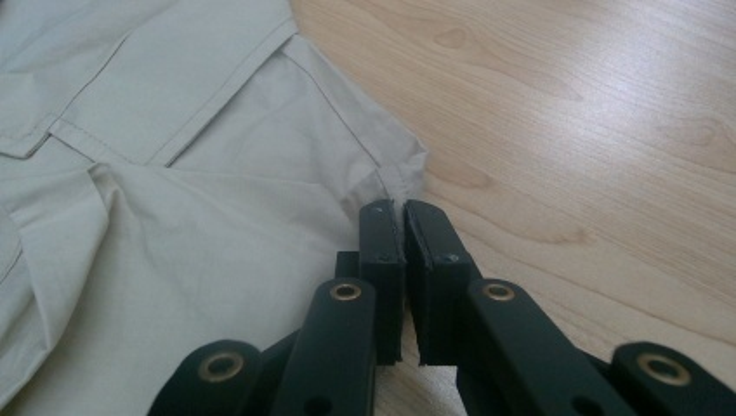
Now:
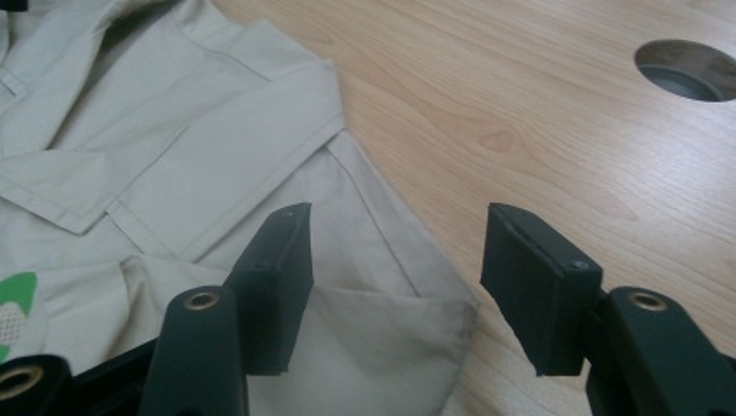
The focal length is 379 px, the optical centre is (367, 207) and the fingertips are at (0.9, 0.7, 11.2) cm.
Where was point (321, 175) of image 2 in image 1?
[281, 78]
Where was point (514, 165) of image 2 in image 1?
[469, 59]
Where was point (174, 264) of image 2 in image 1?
[148, 168]
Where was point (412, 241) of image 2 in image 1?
[378, 130]
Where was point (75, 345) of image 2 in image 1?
[57, 250]
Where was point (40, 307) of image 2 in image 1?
[7, 219]
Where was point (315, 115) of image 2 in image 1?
[265, 18]
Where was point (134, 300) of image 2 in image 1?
[111, 208]
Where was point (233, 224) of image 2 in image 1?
[197, 131]
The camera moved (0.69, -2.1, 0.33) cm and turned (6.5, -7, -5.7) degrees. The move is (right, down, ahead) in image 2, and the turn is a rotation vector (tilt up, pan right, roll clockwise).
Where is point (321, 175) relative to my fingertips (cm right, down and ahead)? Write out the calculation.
Match in image 1: (281, 78)
Lens distortion: small
Corrected for the turn = (281, 78) rotated by (-6.5, 7, 5.7) degrees = (341, 121)
Parallax in y = 121 - 175 = -54 px
Pixels from centre = 121 - 207 = -86 px
Depth = (focal length * move down - pixels from centre * move ahead) / parallax = (379 * (-2.1) - (-86) * 0.33) / (-54) = (-795.9 - (-28.38)) / (-54) = -767.52 / (-54) = 14.2 cm
Right of the camera = (x - centre x) * depth / focal length = (321 - 367) * 14.2 / 379 = -1.7 cm
Down from the camera = (y - centre y) * depth / focal length = (175 - 207) * 14.2 / 379 = -1.2 cm
From the fingertips = (right, down, depth) - fingertips = (-1.7, -1.2, 14.2) - (0.9, 0.7, 11.2) = (-2.6, -1.9, 3.0) cm
Is that point where the fingertips would close? no
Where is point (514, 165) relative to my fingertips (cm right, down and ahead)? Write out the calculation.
Match in image 1: (469, 59)
Lens distortion: small
Corrected for the turn = (469, 59) rotated by (-6.5, 7, 5.7) degrees = (528, 114)
Parallax in y = 114 - 165 = -51 px
Pixels from centre = 114 - 207 = -93 px
Depth = (focal length * move down - pixels from centre * move ahead) / parallax = (379 * (-2.1) - (-93) * 0.33) / (-51) = (-795.9 - (-30.69)) / (-51) = -765.21 / (-51) = 15.0 cm
Right of the camera = (x - centre x) * depth / focal length = (514 - 367) * 15.0 / 379 = 5.8 cm
Down from the camera = (y - centre y) * depth / focal length = (165 - 207) * 15.0 / 379 = -1.7 cm
From the fingertips = (right, down, depth) - fingertips = (5.8, -1.7, 15.0) - (0.9, 0.7, 11.2) = (4.9, -2.4, 3.8) cm
Is that point where the fingertips would close? no
